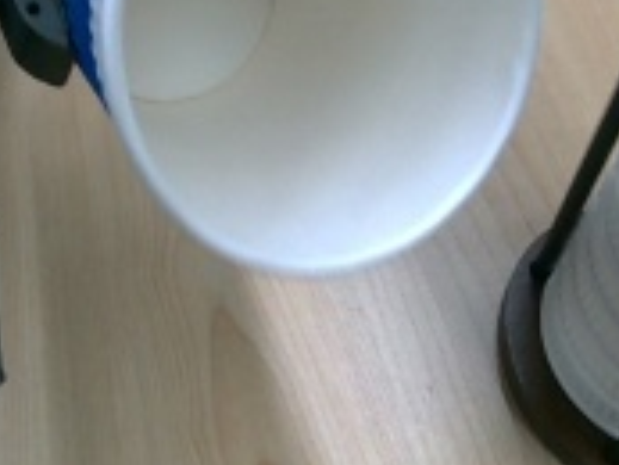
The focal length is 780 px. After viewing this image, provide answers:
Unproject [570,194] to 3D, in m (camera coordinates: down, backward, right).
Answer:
(-0.012, -0.236, 0.078)

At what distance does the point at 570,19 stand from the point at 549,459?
205 mm

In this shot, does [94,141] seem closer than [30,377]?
No

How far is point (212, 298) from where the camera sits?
279 millimetres

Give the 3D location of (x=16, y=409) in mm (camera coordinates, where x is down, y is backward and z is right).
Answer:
(58, -255, -97)

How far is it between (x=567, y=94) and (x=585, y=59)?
25mm

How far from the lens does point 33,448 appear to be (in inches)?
9.78

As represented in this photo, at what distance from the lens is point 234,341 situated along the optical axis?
27.0cm

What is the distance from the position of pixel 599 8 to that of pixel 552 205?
11.9 cm

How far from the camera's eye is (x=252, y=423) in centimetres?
25.5

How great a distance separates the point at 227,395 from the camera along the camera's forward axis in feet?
0.852

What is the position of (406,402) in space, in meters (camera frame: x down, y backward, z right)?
(0.055, -0.260, 0.031)

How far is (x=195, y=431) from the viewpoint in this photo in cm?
25.3

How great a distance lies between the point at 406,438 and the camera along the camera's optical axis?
254 mm

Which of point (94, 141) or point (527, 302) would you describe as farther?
point (94, 141)

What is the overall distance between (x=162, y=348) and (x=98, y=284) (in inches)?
1.42

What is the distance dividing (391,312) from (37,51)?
16.2 cm

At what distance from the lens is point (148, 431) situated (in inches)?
9.96

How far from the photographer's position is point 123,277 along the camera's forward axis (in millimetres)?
282

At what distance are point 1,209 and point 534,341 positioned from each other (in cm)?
20.2
